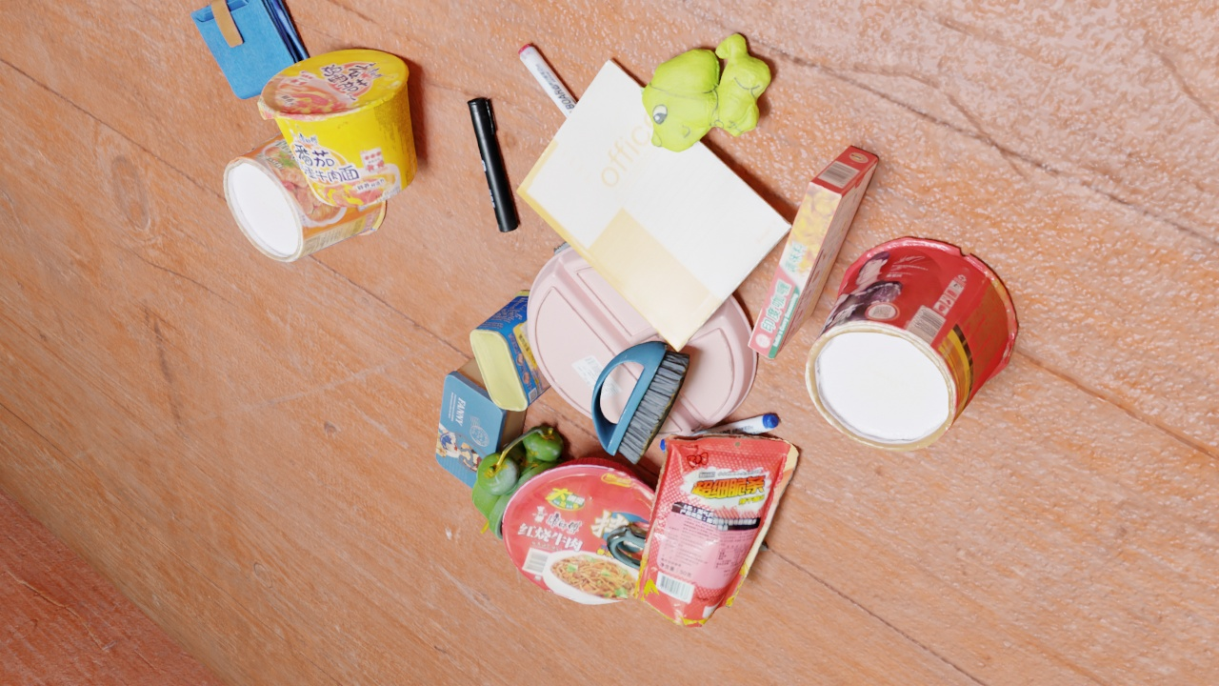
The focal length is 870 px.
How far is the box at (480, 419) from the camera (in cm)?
104.1
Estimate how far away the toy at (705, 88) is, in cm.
67.0
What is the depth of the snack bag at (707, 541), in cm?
85.9
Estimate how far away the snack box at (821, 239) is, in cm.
66.7
